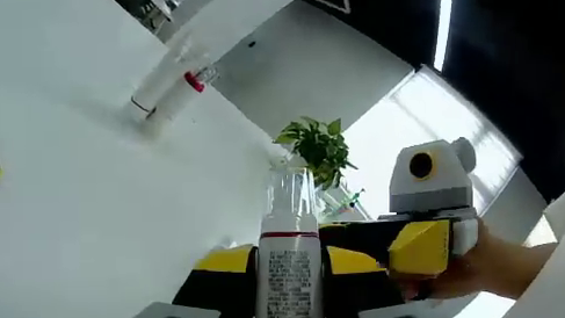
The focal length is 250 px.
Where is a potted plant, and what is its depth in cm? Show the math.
Position in the image: (316, 142)
Opposite edges: (299, 122), (343, 168)
Size in the image = √((343 - 299)² + (168 - 122)²) = 64 px
True size ≈ 31.6 cm
Depth = focal length × true size / size in the image = 250 × 31.6 / 64 = 123.4 cm
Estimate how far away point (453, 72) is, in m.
2.358
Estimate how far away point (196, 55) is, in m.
0.357
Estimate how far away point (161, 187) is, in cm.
31.4
